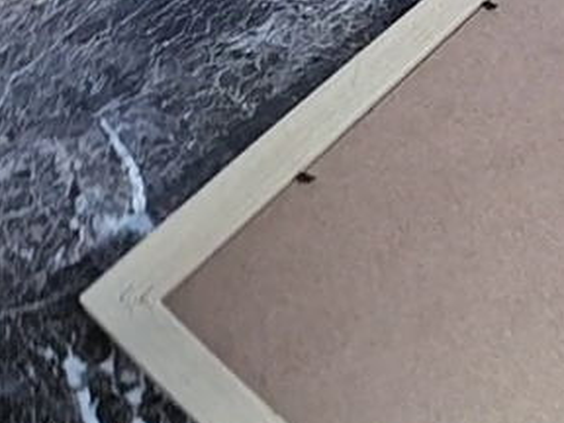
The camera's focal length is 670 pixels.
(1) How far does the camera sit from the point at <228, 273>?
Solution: 21.4 cm.
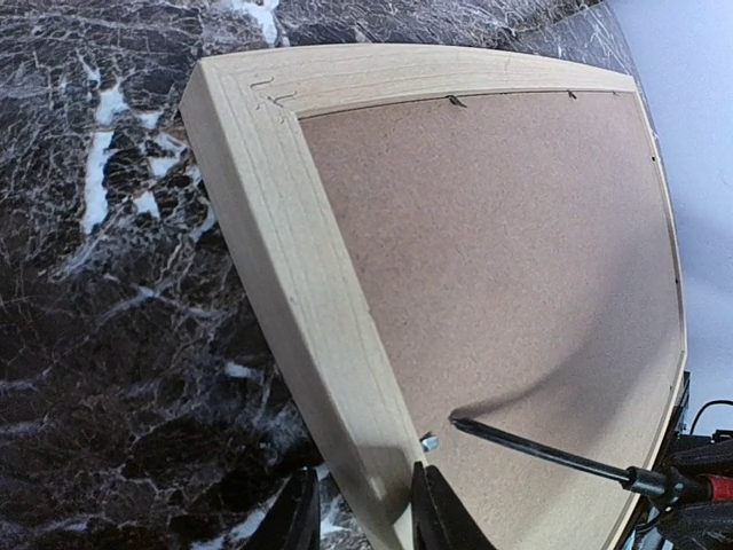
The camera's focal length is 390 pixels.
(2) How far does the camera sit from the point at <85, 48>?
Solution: 7.6 cm.
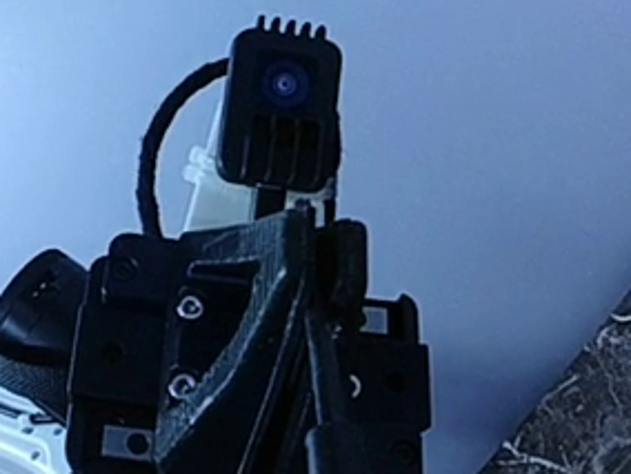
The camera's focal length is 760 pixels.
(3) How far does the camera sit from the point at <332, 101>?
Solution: 23.8 cm.
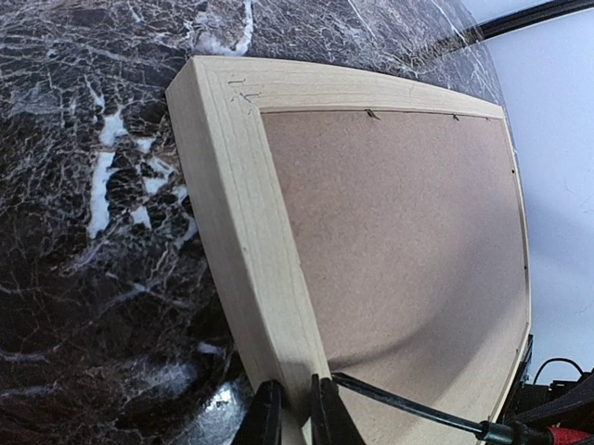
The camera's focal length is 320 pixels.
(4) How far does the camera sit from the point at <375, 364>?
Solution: 13.4 cm.
